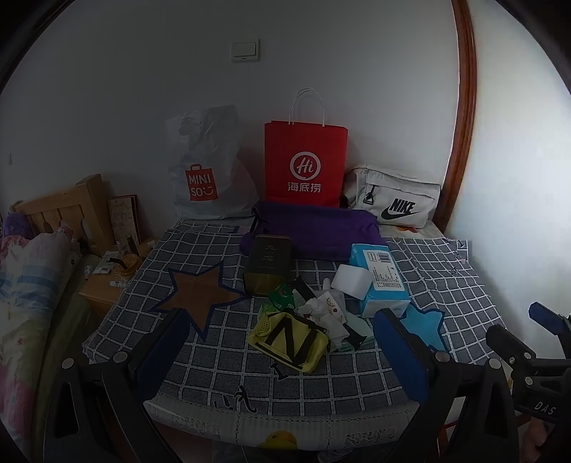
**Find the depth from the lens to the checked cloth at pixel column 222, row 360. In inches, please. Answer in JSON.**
{"value_in": 11.6}

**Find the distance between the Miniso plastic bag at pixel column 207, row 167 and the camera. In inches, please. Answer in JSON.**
{"value_in": 19.5}

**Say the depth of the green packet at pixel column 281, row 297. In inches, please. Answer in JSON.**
{"value_in": 14.1}

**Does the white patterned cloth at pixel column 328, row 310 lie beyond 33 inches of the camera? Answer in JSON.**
{"value": false}

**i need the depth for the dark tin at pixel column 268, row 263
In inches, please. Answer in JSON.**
{"value_in": 15.3}

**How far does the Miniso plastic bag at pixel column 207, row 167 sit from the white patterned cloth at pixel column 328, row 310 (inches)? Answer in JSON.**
{"value_in": 16.9}

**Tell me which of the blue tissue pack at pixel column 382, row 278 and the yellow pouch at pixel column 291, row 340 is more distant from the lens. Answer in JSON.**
{"value": "blue tissue pack"}

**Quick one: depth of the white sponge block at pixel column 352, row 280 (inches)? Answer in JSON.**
{"value_in": 14.2}

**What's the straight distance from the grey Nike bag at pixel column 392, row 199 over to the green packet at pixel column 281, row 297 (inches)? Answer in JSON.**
{"value_in": 18.8}

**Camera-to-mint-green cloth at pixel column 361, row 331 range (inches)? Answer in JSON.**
{"value_in": 13.1}

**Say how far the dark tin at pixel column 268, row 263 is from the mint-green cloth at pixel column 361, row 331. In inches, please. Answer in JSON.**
{"value_in": 7.9}

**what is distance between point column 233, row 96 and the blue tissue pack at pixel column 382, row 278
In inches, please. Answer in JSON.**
{"value_in": 25.8}

